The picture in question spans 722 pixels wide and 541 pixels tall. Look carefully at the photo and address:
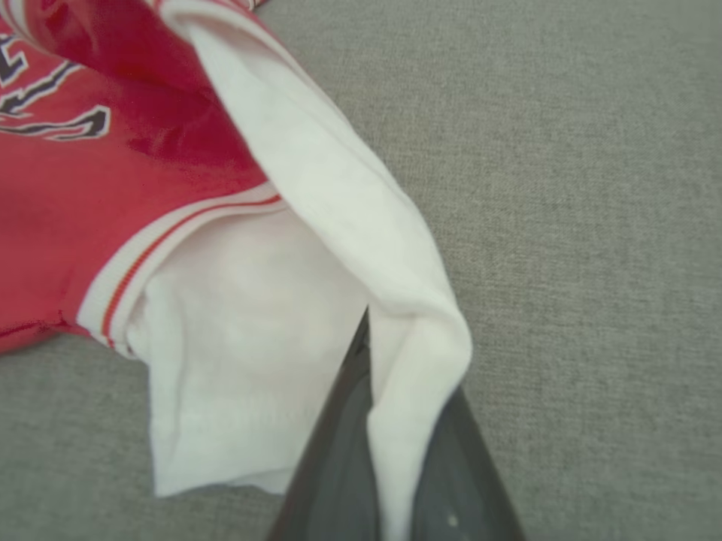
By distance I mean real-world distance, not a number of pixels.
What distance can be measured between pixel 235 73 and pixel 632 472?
0.441 ft

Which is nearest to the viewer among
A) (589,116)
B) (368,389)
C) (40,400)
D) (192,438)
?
(368,389)

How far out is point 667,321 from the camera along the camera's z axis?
0.105 m

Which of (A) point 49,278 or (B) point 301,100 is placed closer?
(B) point 301,100

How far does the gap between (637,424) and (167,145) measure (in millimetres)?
176

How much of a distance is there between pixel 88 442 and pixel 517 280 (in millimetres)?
136

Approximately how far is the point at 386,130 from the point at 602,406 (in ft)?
0.390

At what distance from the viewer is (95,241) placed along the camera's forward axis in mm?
113

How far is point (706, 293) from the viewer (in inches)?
4.23

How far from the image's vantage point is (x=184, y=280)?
105 millimetres

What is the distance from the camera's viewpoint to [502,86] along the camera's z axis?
0.153m

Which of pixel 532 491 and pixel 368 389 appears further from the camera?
pixel 532 491

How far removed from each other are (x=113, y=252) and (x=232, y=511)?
3.06 inches

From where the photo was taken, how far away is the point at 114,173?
12.6 cm

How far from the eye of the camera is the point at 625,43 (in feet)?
0.535

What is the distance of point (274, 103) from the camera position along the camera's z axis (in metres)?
0.080

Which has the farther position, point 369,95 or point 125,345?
point 369,95

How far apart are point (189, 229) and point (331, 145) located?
0.051 metres

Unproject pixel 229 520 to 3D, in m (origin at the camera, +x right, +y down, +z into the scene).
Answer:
(-0.034, 0.065, 0.096)

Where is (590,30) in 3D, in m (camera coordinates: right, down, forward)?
(0.111, -0.116, 0.169)

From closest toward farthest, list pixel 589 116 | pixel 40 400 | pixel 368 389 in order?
1. pixel 368 389
2. pixel 40 400
3. pixel 589 116

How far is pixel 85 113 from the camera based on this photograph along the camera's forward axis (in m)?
0.156

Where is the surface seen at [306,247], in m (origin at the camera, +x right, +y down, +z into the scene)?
(-0.016, -0.007, 0.114)
